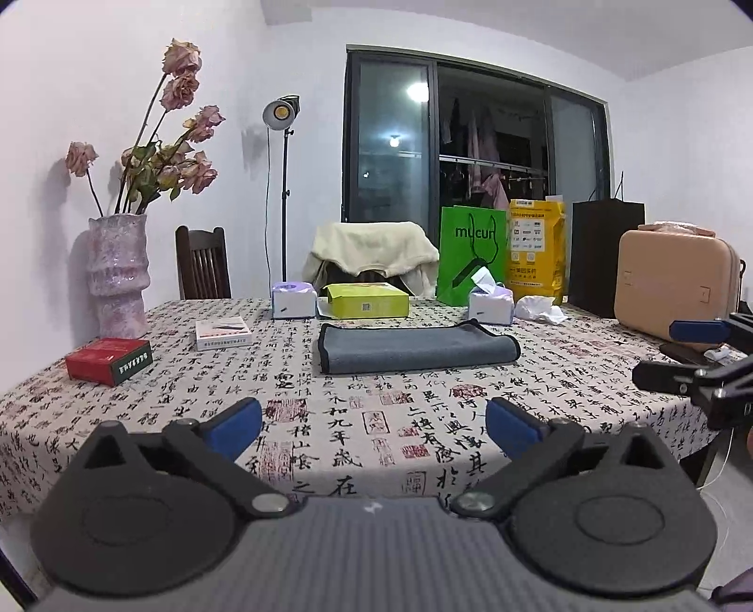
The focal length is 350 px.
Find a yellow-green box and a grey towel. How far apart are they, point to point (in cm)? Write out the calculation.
Yellow-green box: pixel (351, 300), depth ~ 76.5 cm
Grey towel: pixel (346, 351), depth ~ 47.8 cm
Gap across the image ~ 8.1 cm
Depth gap = 76.5 - 47.8 = 28.7 cm
Total distance = sqrt(gap across the image**2 + depth gap**2) = sqrt(8.1**2 + 28.7**2) = 29.8 cm
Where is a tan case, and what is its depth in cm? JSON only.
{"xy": [670, 277], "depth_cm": 53.5}
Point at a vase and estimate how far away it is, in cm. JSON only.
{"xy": [118, 264], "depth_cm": 51.1}
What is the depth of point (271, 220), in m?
2.011
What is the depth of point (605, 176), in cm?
248.1
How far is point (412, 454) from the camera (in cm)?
28.5
